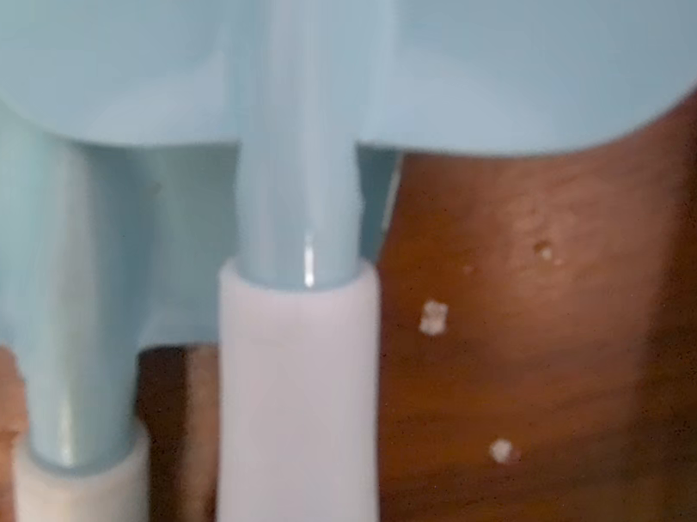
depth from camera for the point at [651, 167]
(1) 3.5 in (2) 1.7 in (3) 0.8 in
(1) 3.5 in
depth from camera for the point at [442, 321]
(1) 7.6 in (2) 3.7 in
(2) 3.7 in
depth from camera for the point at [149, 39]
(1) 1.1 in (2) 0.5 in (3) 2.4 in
(3) 2.4 in
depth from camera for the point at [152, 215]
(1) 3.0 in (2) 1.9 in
(1) 3.0 in
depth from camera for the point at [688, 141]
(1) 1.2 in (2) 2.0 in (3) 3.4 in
(3) 3.4 in
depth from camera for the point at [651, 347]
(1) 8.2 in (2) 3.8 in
(2) 3.8 in
